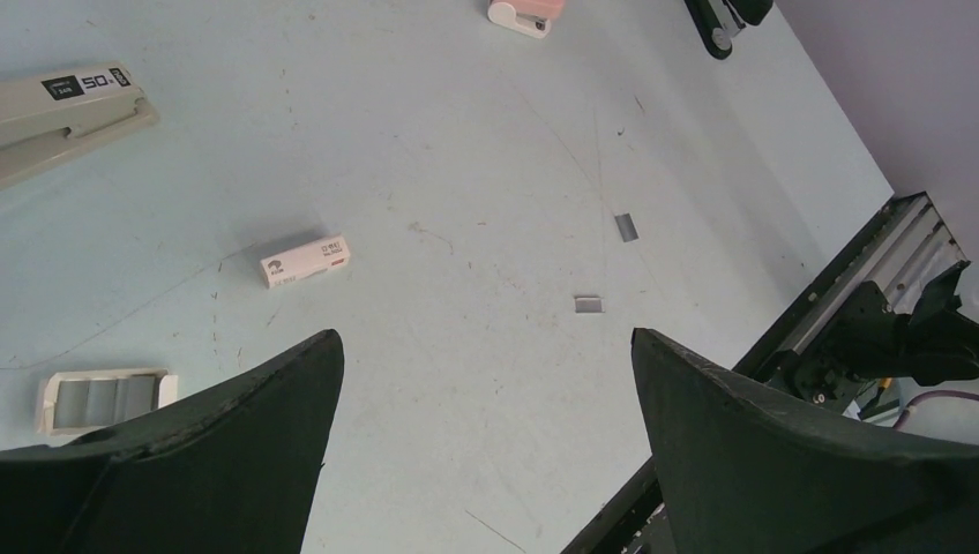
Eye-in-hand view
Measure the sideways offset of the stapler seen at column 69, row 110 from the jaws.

9.4 inches to the left

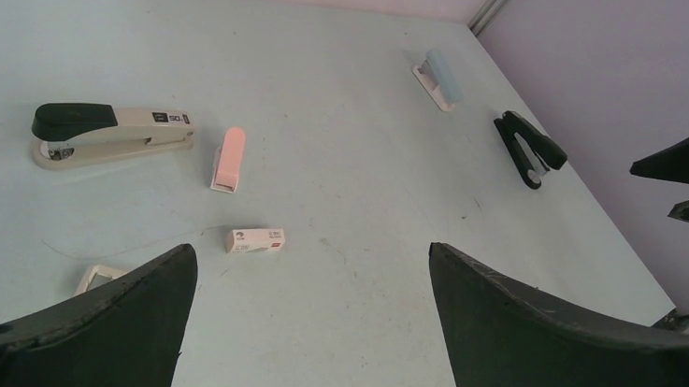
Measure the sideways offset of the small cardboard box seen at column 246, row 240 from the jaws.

2.6 inches to the left

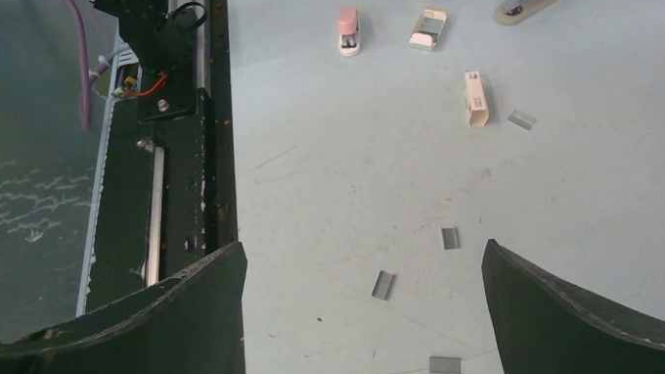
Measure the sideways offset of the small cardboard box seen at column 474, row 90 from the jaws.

4.7 inches to the right

